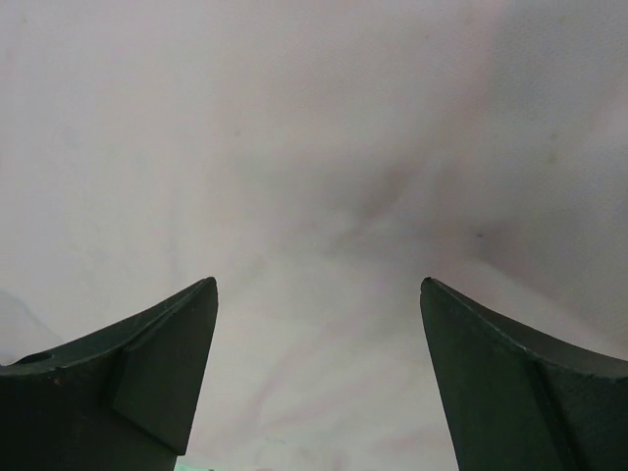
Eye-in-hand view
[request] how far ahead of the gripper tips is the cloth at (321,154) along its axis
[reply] Roughly 58 mm ahead of the tips.
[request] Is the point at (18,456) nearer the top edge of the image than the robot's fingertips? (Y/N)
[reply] N.
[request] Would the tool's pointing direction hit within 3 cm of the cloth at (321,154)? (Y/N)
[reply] Y
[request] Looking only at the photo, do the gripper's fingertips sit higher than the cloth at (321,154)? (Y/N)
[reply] N.
